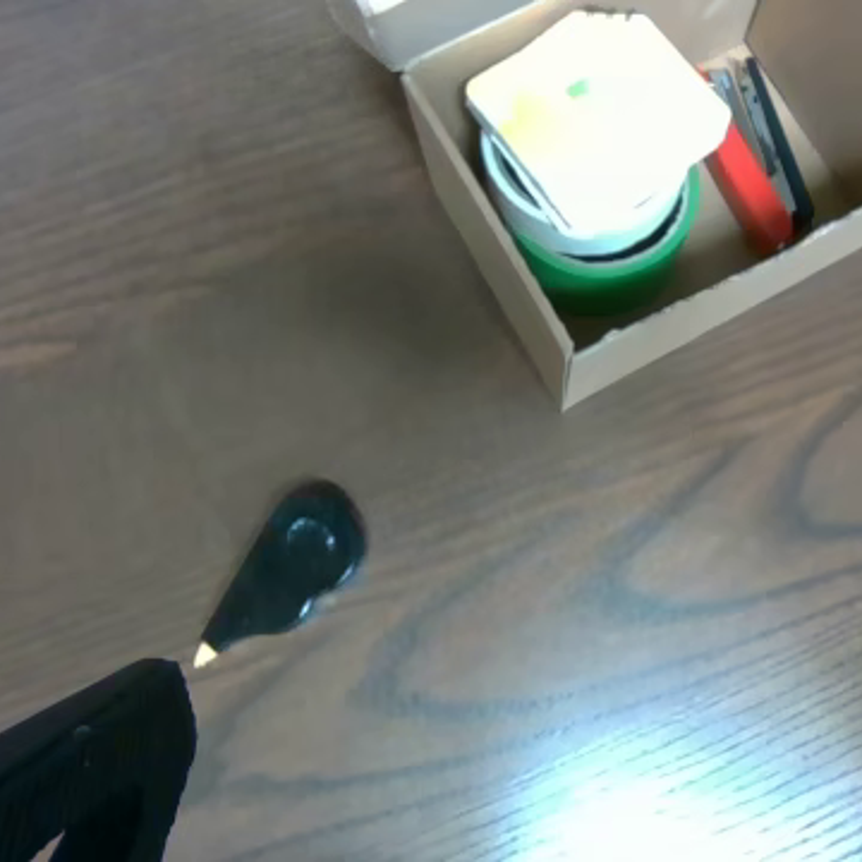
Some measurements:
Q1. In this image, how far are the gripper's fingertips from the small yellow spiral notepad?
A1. 26.4cm

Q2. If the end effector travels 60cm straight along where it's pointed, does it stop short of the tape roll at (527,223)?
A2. no

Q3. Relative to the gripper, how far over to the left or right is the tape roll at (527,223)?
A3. 0.5cm to the left

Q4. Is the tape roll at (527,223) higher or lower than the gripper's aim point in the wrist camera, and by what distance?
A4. 1.0cm up

